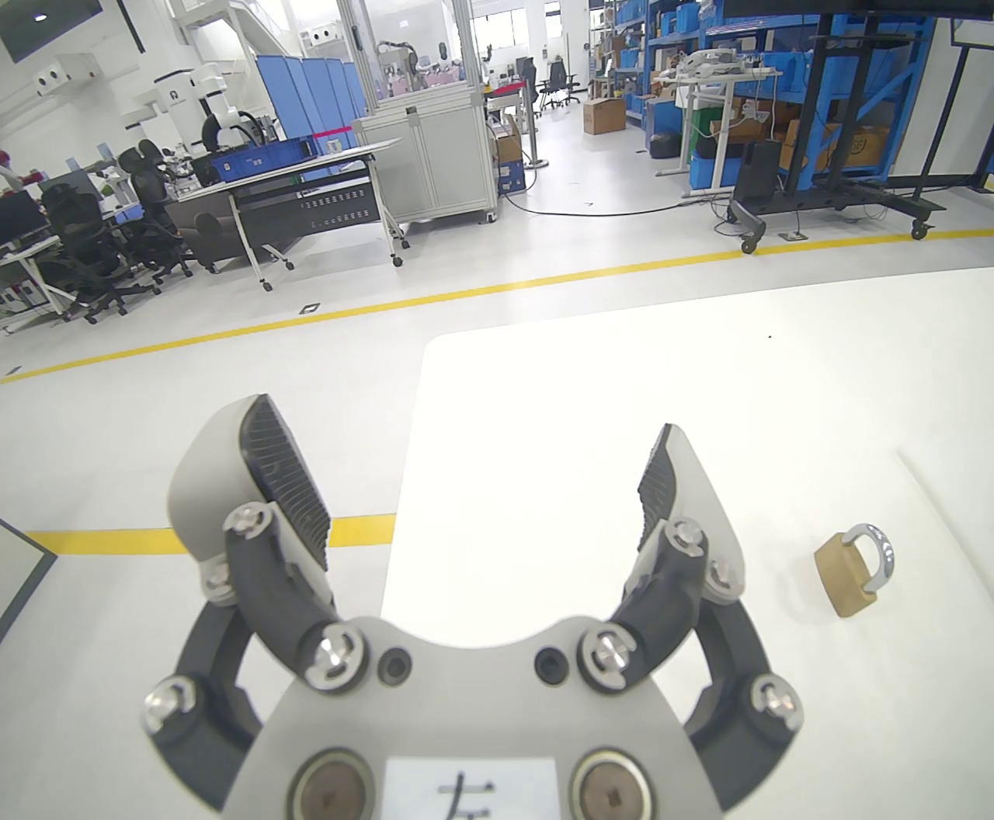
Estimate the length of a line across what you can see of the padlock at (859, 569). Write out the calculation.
Real span ≈ 4.3 cm
Opposite edges: (841, 532), (874, 601)
Apparent span = √((874 − 841)² + (601 − 532)²) = 76 px
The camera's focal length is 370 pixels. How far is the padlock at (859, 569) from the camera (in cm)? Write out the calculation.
Distance from the camera = focal length × real span / apparent span = 370 × 4.3 / 76 = 20.9 cm
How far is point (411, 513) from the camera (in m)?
0.33
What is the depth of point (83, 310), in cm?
312.5
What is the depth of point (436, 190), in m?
2.90
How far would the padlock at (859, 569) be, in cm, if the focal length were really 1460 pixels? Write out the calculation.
Distance from the camera = focal length × real span / apparent span = 1460 × 4.3 / 76 = 82.6 cm
